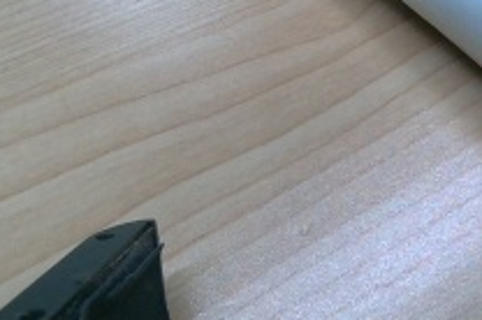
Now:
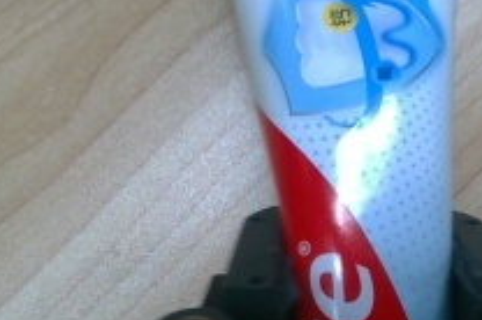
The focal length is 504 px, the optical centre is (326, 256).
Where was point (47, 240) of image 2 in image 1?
[313, 106]
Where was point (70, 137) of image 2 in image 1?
[345, 42]
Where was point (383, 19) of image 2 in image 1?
out of view
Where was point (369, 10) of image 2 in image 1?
out of view
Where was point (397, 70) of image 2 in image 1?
out of view
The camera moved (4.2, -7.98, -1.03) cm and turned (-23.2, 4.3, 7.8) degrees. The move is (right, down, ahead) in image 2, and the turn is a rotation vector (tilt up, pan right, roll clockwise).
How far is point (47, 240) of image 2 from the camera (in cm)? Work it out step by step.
Same point in image 1: (313, 106)
Lens distortion: small
Without the rotation = (313, 106) rotated by (23.2, -4.3, -7.8) degrees = (225, -158)
Disparity in y = -158 − 240 = -398 px
Pixels from centre = -158 − 256 = -414 px
Depth = (focal length × move down − pixels from centre × move ahead) ÷ disparity = (504 × (-7.98) − (-414) × (-1.03)) ÷ (-398) = (-4021.92 − 426.42) ÷ (-398) = -4448.34 ÷ (-398) = 11.2 cm
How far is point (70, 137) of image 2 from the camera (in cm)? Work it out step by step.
Same point in image 1: (345, 42)
Lens distortion: small
Without the rotation = (345, 42) rotated by (23.2, -4.3, -7.8) degrees = (251, -268)
Disparity in y = -268 − 137 = -405 px
Pixels from centre = -268 − 256 = -524 px
Depth = (focal length × move down − pixels from centre × move ahead) ÷ disparity = (504 × (-7.98) − (-524) × (-1.03)) ÷ (-405) = (-4021.92 − 539.72) ÷ (-405) = -4561.64 ÷ (-405) = 11.3 cm
